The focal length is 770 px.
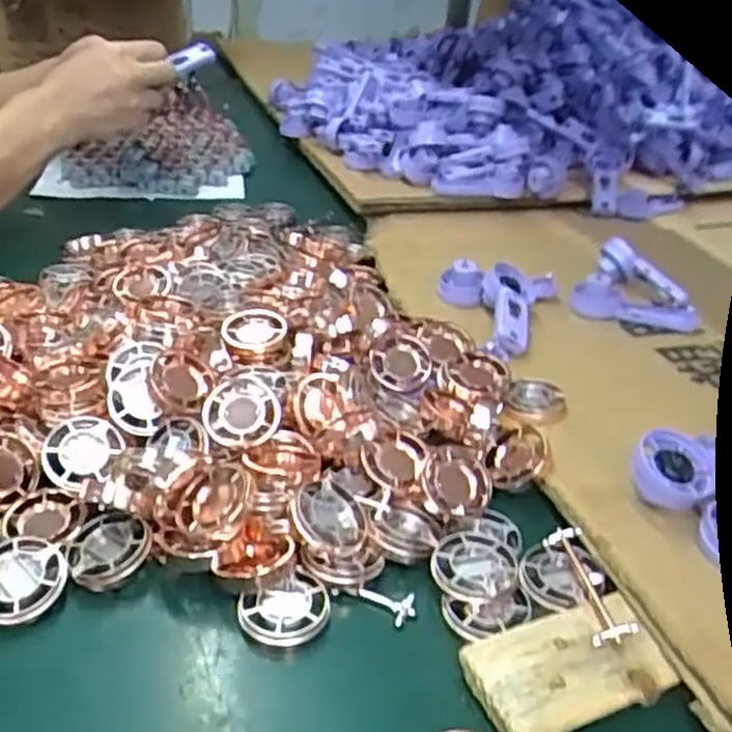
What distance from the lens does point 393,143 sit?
0.807m

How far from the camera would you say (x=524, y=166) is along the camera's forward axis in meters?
0.769

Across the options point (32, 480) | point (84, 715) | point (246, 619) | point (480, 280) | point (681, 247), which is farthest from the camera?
point (681, 247)

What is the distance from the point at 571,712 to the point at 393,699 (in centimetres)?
7.0

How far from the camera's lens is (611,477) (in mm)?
416

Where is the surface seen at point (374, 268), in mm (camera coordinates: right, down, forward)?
(7, -82, 646)

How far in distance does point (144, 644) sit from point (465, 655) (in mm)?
136

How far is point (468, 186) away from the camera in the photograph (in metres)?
0.776

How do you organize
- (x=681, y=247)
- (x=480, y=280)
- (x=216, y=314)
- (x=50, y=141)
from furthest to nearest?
(x=681, y=247), (x=50, y=141), (x=480, y=280), (x=216, y=314)

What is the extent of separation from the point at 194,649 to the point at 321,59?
3.117 feet

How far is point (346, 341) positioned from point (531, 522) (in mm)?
172

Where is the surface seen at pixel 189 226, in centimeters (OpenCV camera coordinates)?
(-15.6, -12.3, 68.5)

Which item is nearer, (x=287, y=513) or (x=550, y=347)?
(x=287, y=513)

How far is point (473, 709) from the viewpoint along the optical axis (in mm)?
308

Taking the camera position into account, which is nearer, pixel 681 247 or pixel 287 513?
pixel 287 513

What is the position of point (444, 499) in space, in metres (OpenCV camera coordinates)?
(0.039, 0.067, 0.389)

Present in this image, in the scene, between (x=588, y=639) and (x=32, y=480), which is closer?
(x=588, y=639)

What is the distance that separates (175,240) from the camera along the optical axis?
646 millimetres

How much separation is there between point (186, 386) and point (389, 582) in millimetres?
158

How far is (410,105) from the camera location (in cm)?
80.3

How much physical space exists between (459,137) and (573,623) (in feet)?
1.914

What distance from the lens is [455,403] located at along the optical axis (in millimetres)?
461

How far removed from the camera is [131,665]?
1.054 ft
